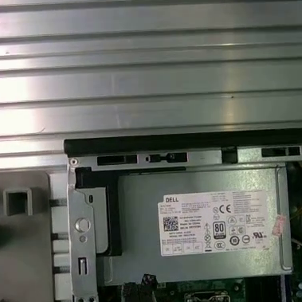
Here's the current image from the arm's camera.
What depth would a depth sensor at the camera report for the power supply at (198,226), in cm? Return JSON.
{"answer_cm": 22.0}
Would a 23 cm slot accommodate the power supply at (198,226) widthwise? Return JSON.
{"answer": true}
